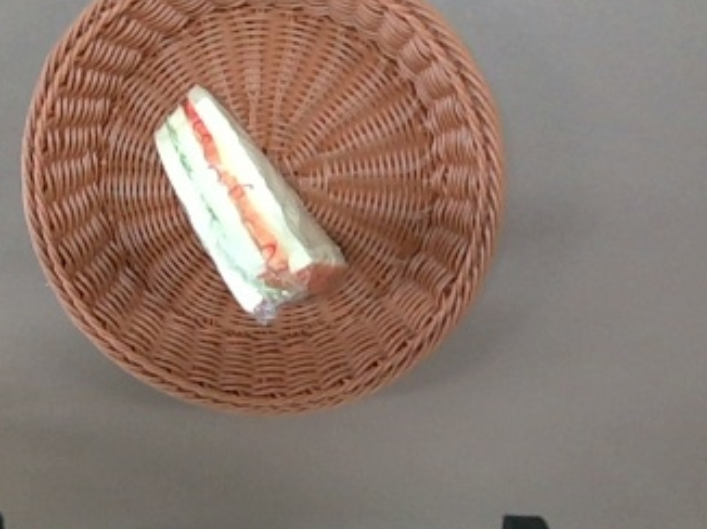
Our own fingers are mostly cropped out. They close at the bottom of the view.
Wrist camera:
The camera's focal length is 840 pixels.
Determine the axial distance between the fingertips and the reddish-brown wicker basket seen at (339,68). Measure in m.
around 0.392 meters
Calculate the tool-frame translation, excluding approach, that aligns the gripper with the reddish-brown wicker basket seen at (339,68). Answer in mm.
right: 25 millimeters / up: 109 millimeters
